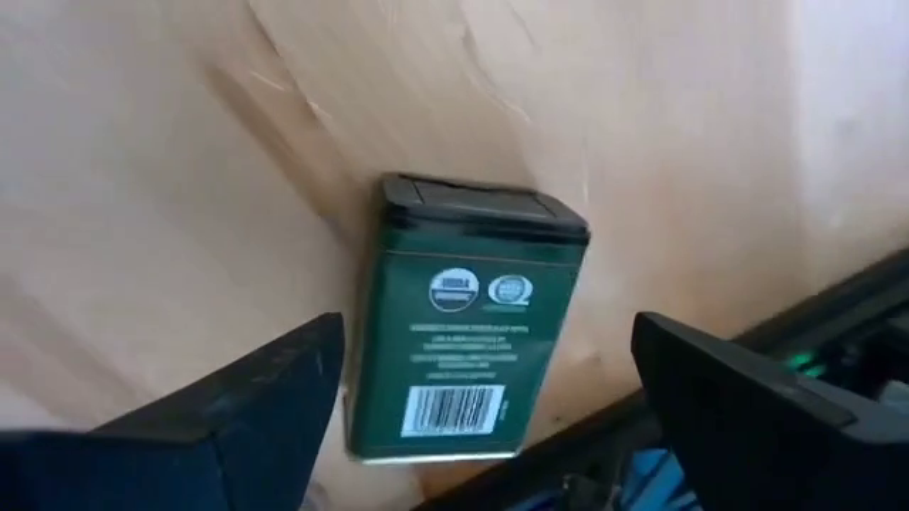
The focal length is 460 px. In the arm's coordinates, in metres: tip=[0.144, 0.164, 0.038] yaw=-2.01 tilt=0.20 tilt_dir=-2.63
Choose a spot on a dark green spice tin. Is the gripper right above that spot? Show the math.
Dark green spice tin: pixel (460, 341)
Going straight down, the gripper lands at: (481, 295)
Error right in the picture ≈ -0.005 m
Error up in the picture ≈ -0.015 m
Picture right, in the arm's axes = (cos(yaw), sin(yaw)) = (cos(-2.01), sin(-2.01)) = (-0.425, -0.905)
Picture up, in the arm's axes = (-sin(yaw), cos(yaw)) = (0.905, -0.425)
Move = error right * picture right + error up * picture up = -0.005 * (-0.425, -0.905) + (-0.015) * (0.905, -0.425) = (-0.011, 0.011) m
Goal = tip + move = (0.144, 0.164) + (-0.011, 0.011) = (0.133, 0.175) m
Length of the move = sqrt((-0.011)^2 + 0.011^2) = 0.016 m
Lined up (within 0.02 m)? 0.016 < 0.02, so yes
